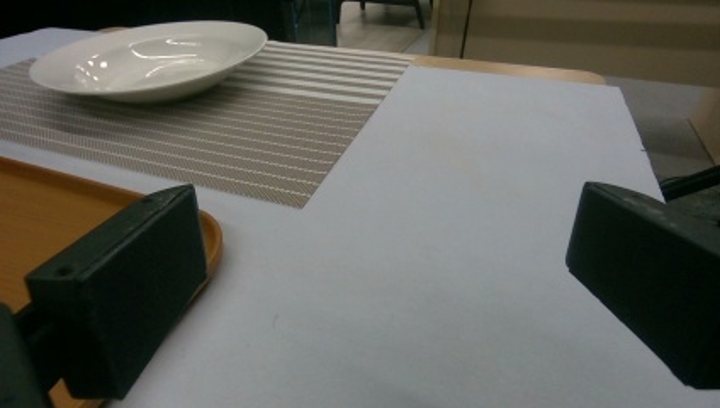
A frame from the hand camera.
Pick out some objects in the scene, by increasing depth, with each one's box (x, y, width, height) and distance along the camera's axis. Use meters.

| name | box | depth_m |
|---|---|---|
| orange tray | [0, 158, 222, 250] | 0.222 |
| striped woven placemat | [0, 42, 413, 165] | 0.301 |
| white plate | [29, 20, 238, 82] | 0.417 |
| chair | [661, 165, 59, 36] | 1.113 |

